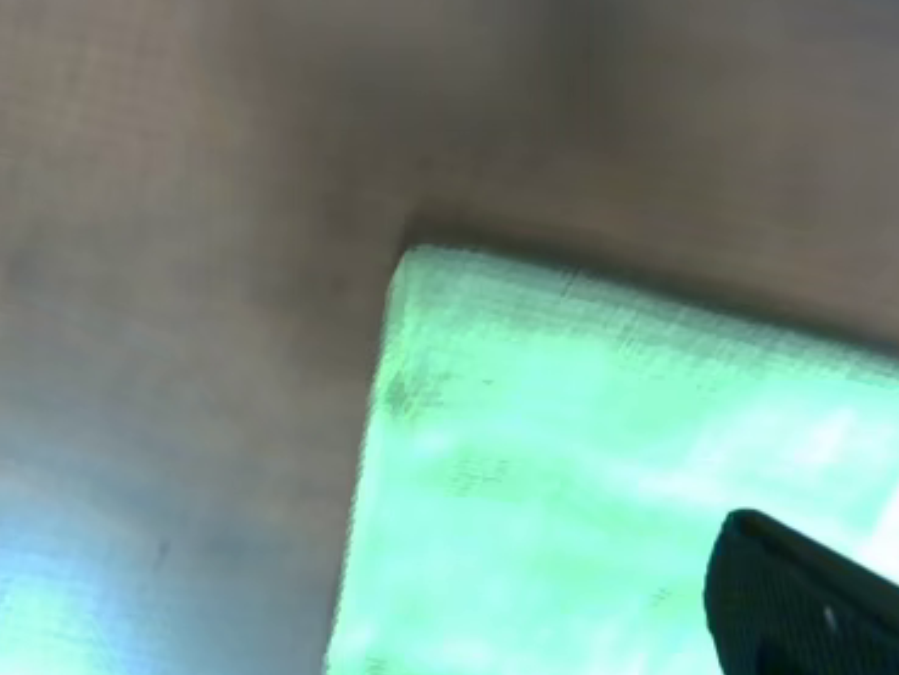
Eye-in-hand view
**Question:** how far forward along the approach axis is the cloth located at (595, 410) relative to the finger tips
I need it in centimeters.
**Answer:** About 12 centimeters.

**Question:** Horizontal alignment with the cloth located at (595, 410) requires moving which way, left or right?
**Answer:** Right.

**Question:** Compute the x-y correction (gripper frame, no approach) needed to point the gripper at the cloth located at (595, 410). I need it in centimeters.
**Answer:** 8 centimeters right, 7 centimeters down.

